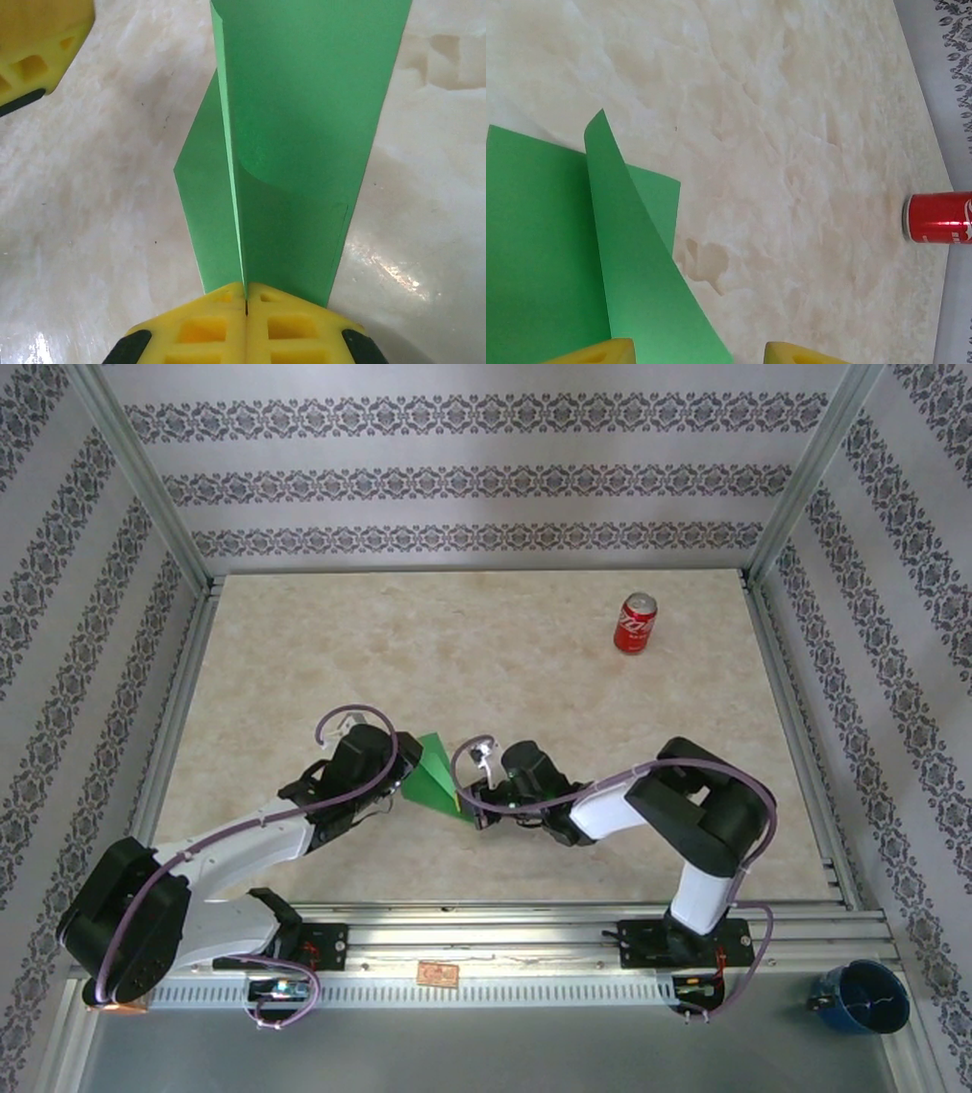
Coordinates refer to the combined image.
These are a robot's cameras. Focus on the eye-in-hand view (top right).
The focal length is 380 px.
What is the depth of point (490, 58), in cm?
13.9
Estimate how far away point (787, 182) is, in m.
0.287
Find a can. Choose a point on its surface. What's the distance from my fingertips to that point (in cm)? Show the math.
Where the fingertips would meet: at (700, 359), depth ≈ 9.4 cm
Can: at (957, 219), depth ≈ 44.6 cm
Ahead = object depth − fingertip depth = 44.6 − 9.4 = 35.2 cm
Right of the fingertips ≈ 31.1 cm
Down from the fingertips ≈ -3.6 cm
Straight-line distance = √(ahead² + right² + down²) = √(35.2² + 31.1² + (-3.6)²) = 47.1 cm
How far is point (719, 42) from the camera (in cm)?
23.0
